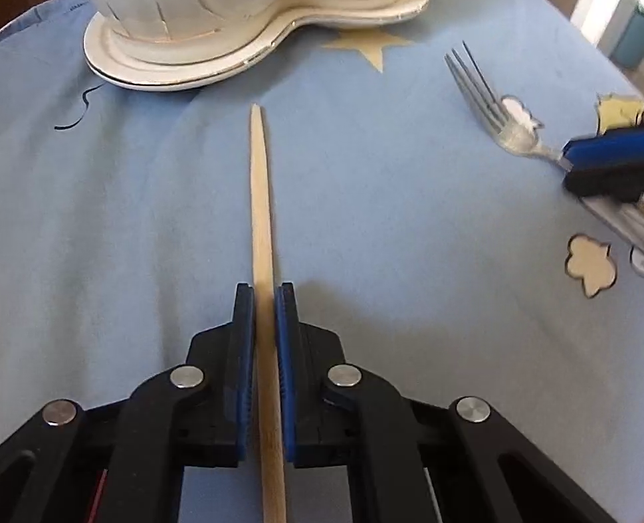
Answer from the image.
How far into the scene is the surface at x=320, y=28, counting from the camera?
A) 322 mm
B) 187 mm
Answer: B)
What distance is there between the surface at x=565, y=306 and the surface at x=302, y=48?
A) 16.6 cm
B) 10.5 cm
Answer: A)
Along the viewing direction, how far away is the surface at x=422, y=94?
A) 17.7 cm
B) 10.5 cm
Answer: A)
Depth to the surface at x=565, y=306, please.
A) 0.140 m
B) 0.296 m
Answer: A)
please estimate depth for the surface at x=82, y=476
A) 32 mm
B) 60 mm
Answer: B)
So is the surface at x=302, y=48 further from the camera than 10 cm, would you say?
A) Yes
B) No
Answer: A)
